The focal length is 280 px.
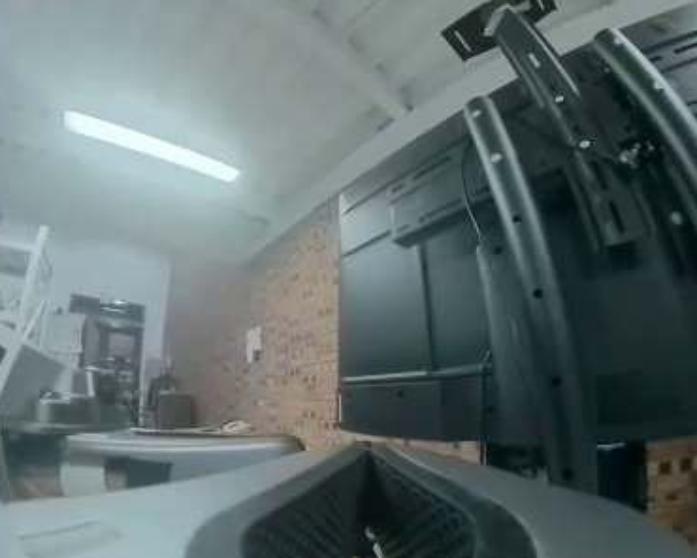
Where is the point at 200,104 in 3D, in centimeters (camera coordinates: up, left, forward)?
(118.6, 100.3, 171.9)

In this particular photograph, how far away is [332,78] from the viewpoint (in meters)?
1.62

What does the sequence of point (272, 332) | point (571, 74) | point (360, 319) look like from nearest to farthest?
point (571, 74), point (360, 319), point (272, 332)

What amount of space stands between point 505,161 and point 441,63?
1.72 meters

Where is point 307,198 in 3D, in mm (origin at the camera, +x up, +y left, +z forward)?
(661, 336, 2345)

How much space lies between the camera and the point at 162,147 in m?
1.51

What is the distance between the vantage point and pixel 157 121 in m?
1.79

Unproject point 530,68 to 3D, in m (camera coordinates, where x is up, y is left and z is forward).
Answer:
(0.330, -0.266, 0.342)

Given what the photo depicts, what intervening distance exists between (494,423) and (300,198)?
2.36 meters

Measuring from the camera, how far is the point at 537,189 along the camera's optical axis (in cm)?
32.5

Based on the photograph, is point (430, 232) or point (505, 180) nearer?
point (505, 180)

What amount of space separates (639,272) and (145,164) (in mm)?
3036

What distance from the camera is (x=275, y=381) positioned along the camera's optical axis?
2069 millimetres

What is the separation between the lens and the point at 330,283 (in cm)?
184.9

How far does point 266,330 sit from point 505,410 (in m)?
2.20

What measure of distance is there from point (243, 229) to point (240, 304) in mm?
841

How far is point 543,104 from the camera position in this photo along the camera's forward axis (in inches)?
12.63

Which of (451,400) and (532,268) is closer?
(532,268)

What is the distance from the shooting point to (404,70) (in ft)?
5.18

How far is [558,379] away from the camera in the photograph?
22.4cm

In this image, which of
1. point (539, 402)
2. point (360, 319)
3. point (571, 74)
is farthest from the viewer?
point (360, 319)

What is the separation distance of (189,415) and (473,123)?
413.6 centimetres

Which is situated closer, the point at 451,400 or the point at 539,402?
the point at 539,402
